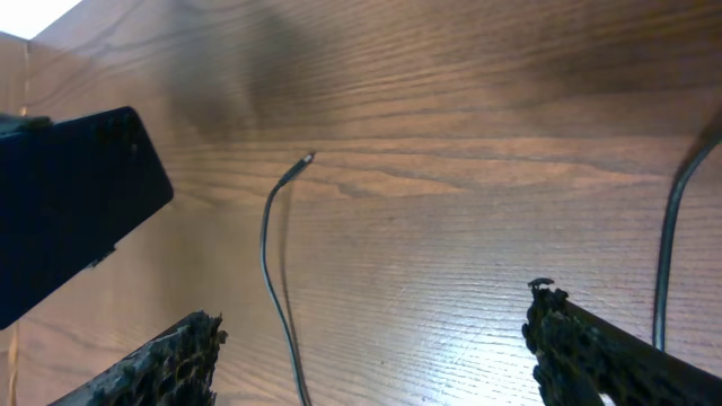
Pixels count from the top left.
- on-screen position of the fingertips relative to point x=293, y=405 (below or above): above
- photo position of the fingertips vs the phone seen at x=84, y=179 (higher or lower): lower
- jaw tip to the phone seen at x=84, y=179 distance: 0.199 m
